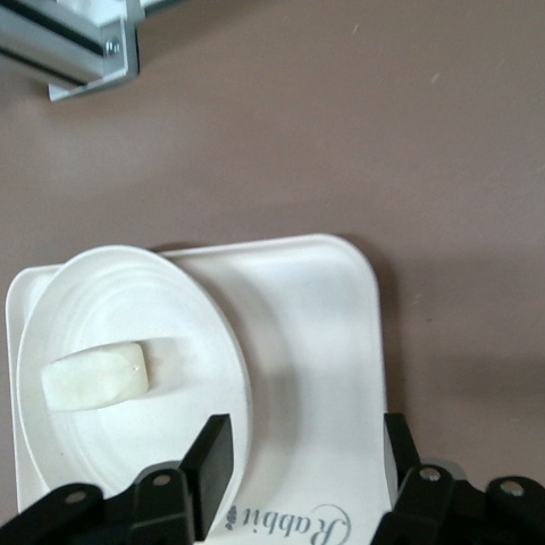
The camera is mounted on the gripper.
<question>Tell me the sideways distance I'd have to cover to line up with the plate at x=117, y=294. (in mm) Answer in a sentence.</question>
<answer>Laterally, the plate lies away from the gripper tips by 141 millimeters left.</answer>
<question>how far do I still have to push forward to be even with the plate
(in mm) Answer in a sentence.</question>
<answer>Counting only the direction the gripper points, the plate is ahead of the jaw tips by 149 millimeters.</answer>
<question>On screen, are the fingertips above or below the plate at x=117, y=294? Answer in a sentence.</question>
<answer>The fingertips appear below the plate at x=117, y=294 in the image.</answer>
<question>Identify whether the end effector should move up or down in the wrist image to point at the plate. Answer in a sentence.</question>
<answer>In the wrist camera image, pointing straight at the plate requires the gripper to move up.</answer>
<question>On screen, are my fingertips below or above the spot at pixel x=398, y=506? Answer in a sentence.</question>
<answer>The fingertips appear above the spot at pixel x=398, y=506 in the 2D image.</answer>
